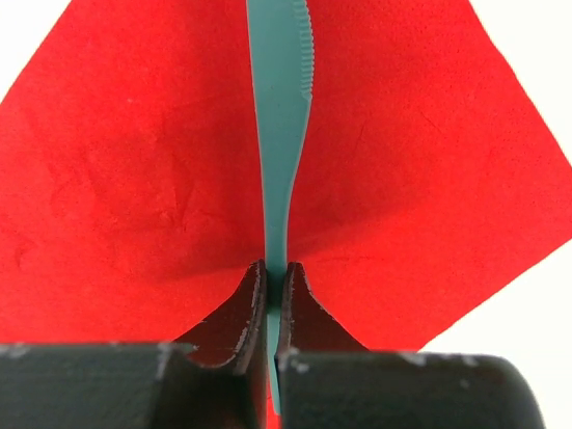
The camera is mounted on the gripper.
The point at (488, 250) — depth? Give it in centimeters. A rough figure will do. Approximately 18 cm
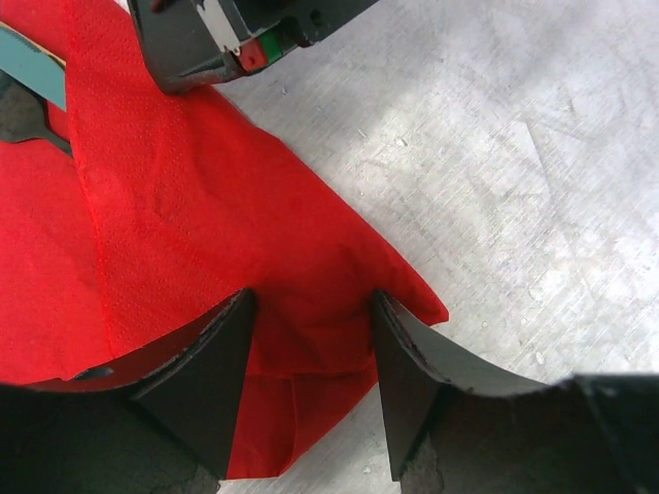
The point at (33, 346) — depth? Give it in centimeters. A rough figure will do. Approximately 15 cm
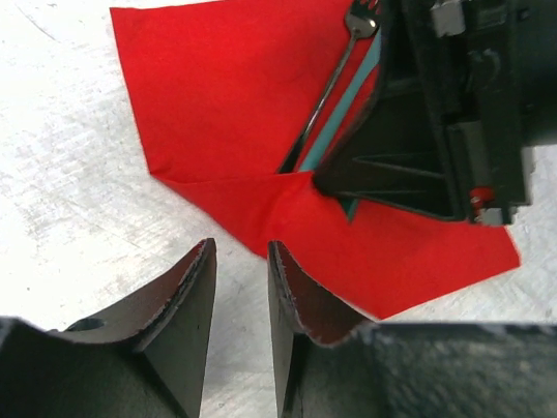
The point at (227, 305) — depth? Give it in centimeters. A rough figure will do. Approximately 20 cm
